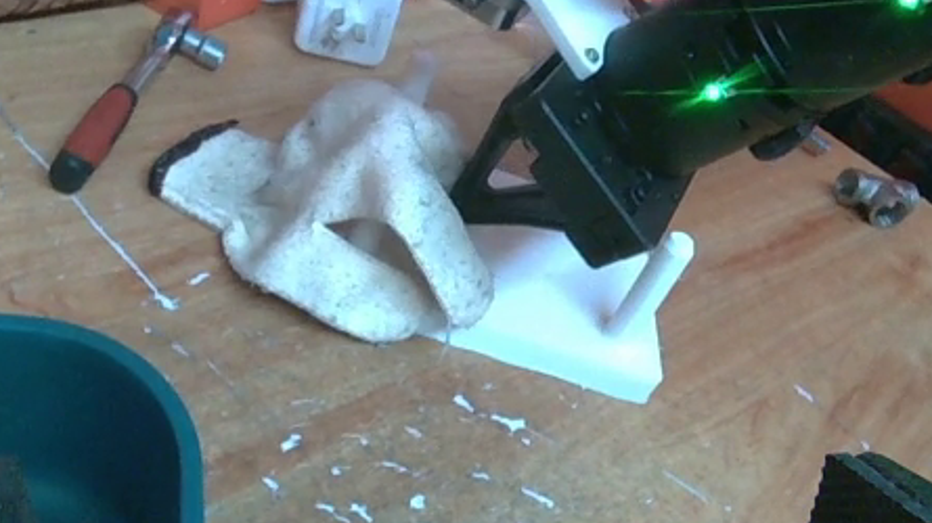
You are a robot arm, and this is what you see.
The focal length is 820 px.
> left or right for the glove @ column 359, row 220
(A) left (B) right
(A)
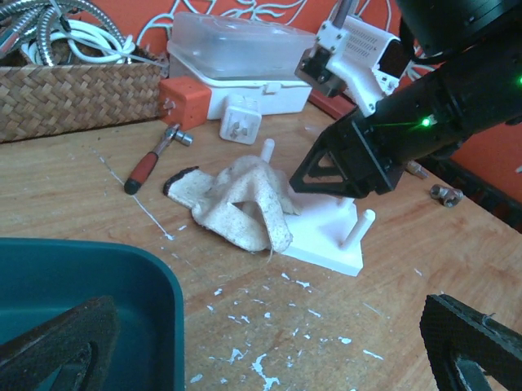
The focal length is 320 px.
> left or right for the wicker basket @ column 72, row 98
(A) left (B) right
(A)
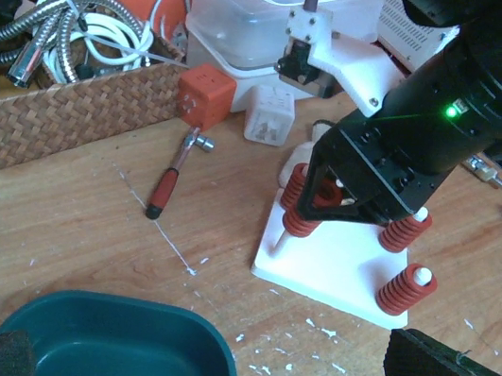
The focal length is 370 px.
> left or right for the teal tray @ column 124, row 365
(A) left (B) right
(A)
